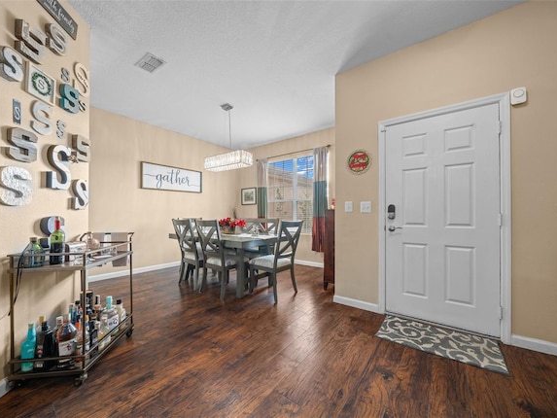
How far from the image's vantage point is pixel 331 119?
4157mm

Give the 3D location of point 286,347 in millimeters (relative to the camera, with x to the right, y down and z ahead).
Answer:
(62, 1089, 1806)

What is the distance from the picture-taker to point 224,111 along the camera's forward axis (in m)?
3.84

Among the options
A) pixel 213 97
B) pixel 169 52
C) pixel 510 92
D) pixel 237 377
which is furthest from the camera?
pixel 213 97

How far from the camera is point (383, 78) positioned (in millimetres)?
2463

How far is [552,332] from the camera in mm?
1681

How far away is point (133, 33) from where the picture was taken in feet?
7.25

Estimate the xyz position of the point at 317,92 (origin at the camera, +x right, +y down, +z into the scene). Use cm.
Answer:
(56, -166, 327)

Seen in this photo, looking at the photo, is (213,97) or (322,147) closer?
(213,97)

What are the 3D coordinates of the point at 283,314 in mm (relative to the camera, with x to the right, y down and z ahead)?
(52, 1101, 2400)

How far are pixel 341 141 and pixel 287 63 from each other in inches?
42.6

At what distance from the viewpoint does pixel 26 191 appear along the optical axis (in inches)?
58.7

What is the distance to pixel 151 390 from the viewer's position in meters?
1.38

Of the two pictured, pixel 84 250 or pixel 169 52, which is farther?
pixel 169 52

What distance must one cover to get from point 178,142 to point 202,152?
0.59 m

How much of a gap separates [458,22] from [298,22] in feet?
4.67

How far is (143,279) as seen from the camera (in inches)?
145

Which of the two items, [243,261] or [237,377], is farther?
[243,261]

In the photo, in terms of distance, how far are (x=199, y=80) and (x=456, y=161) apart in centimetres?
302

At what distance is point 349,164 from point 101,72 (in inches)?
125

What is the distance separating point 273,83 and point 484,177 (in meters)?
2.54

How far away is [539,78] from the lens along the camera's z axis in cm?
175

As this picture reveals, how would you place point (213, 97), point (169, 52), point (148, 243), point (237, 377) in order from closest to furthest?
point (237, 377) → point (169, 52) → point (213, 97) → point (148, 243)
